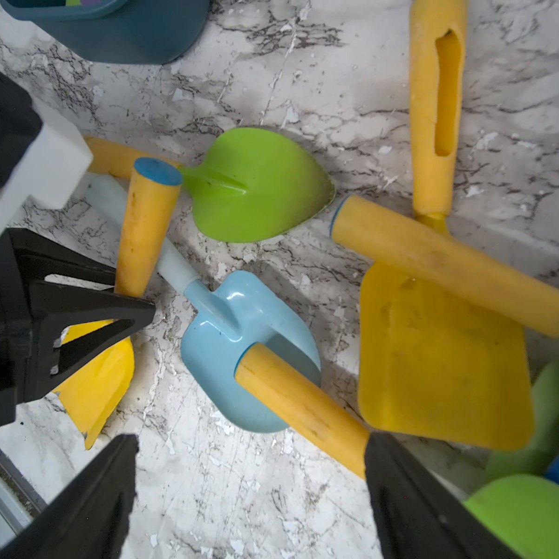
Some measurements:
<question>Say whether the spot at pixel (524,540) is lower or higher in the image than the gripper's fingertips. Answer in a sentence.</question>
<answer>In the image, the spot at pixel (524,540) appears lower than the gripper's fingertips.</answer>
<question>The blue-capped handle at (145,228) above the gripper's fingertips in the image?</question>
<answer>Yes.</answer>
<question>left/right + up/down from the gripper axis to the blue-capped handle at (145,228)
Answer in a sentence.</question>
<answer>For a straight-on approach to the blue-capped handle at (145,228), shift the end effector 2.1 inches left and 1.4 inches up.</answer>
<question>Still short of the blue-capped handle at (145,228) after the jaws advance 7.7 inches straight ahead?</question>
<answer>No</answer>
